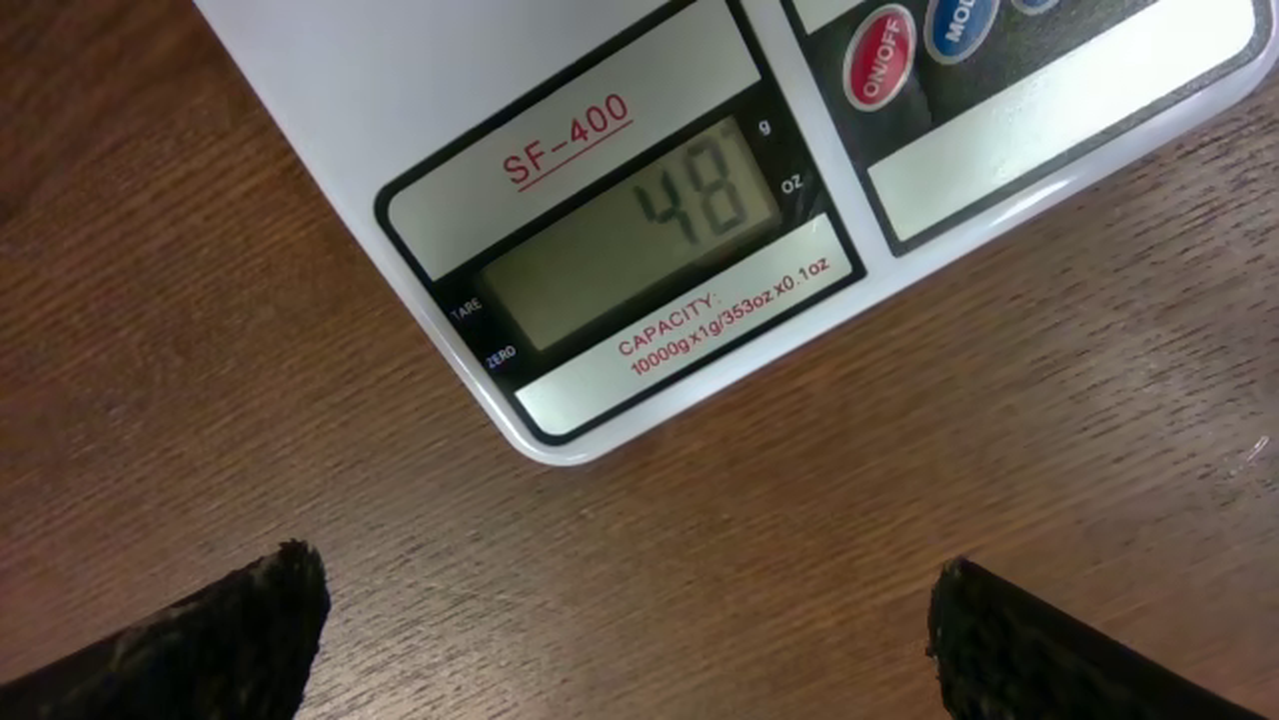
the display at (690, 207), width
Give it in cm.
1.7
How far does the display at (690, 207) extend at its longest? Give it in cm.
5.0
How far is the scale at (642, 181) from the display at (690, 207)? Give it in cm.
0.9
